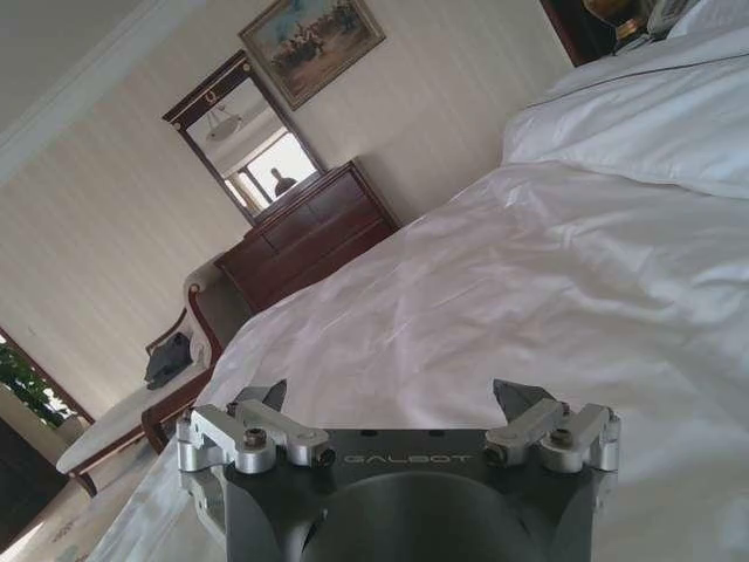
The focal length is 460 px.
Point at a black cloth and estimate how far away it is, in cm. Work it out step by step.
Pixel: (170, 357)
Edges: (145, 378), (188, 345)
Span in the image = √((188 − 145)² + (378 − 345)²) = 54 px
Actual span ≈ 40.1 cm
Distance from the camera = focal length × actual span ÷ span in the image = 460 × 40.1 ÷ 54 = 341.6 cm
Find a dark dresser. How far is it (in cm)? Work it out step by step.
Pixel: (331, 219)
Edges: (234, 282), (373, 192)
Span in the image = √((373 − 234)² + (282 − 192)²) = 166 px
Actual span ≈ 110.4 cm
Distance from the camera = focal length × actual span ÷ span in the image = 460 × 110.4 ÷ 166 = 305.9 cm
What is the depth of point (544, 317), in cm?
53.4
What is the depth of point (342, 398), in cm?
67.1
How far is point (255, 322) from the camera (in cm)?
155.5
